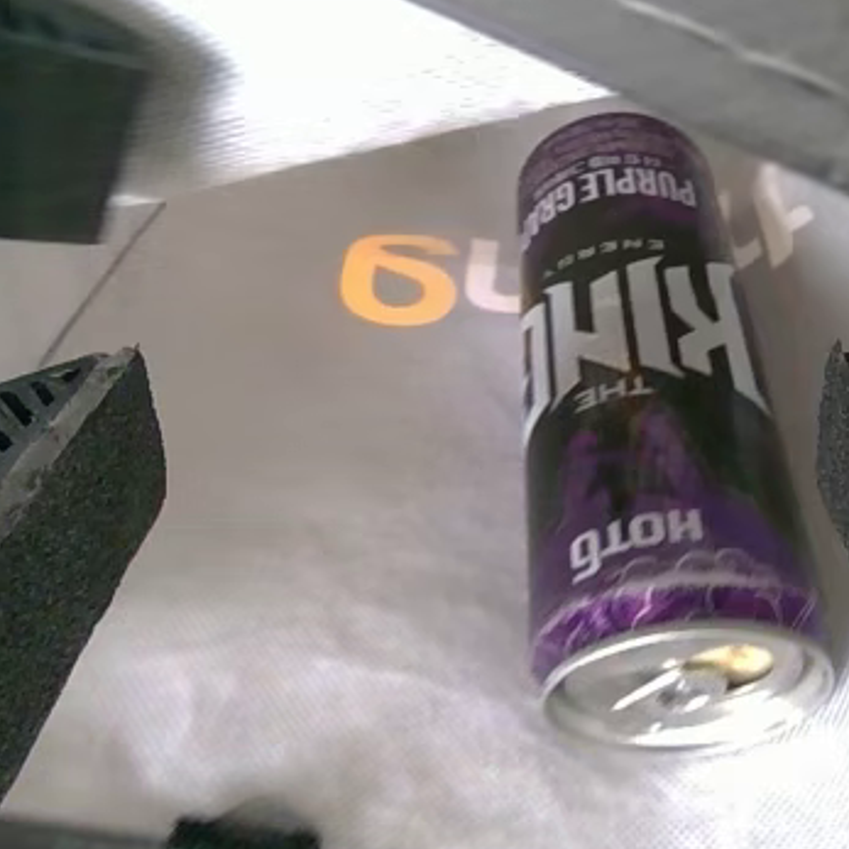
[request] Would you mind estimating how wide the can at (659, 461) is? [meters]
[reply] 0.06
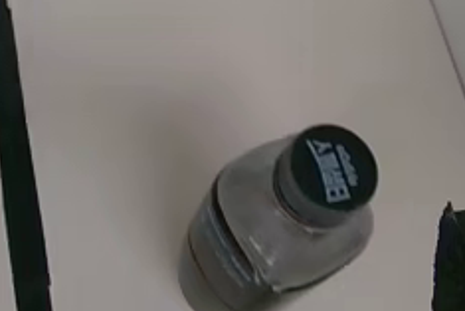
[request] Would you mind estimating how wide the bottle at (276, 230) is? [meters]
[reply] 0.07
